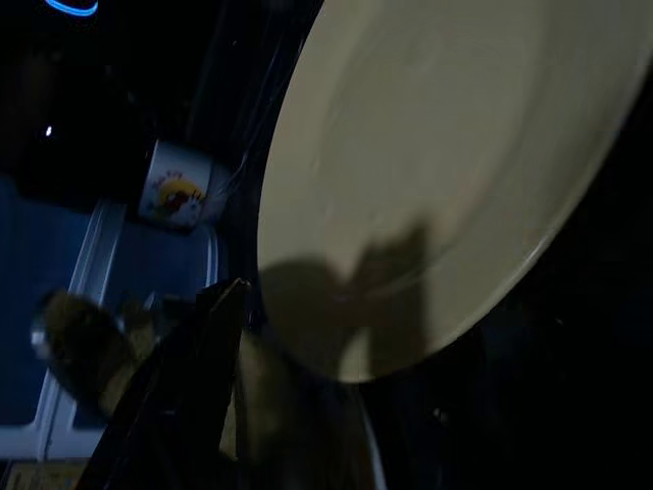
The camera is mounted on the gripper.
When the plate at <449, 164> and pixel <224, 319> are compared by distance to the camera, the closer is pixel <224, 319>.
Comparing how far pixel <257, 130> and pixel <489, 74> are from the camera, the farther is pixel <257, 130>.
Looking through the camera, pixel <359, 310> is about 17.2 cm away.
The range from the camera to pixel <182, 219> is 43.5 cm.
The camera sees pixel <195, 282> at a depth of 38.4 cm.
The scene depth at pixel <244, 433> is 14.6 cm.
Taking depth into account, the plate at <449, 164> and pixel <195, 282> are 29.3 cm apart.
